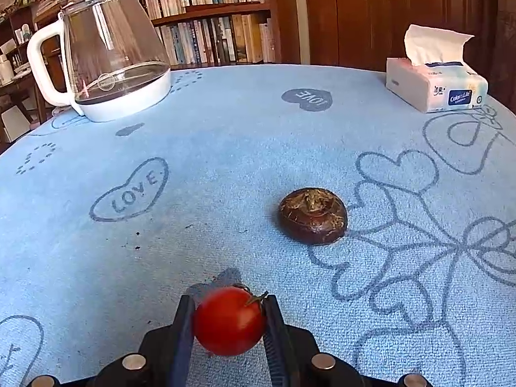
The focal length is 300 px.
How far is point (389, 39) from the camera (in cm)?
92.6
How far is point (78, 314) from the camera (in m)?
0.165
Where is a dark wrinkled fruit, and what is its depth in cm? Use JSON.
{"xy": [312, 216], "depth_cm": 16.9}
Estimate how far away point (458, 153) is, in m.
0.222
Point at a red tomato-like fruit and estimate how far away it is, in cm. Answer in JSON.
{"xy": [230, 320], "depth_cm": 10.9}
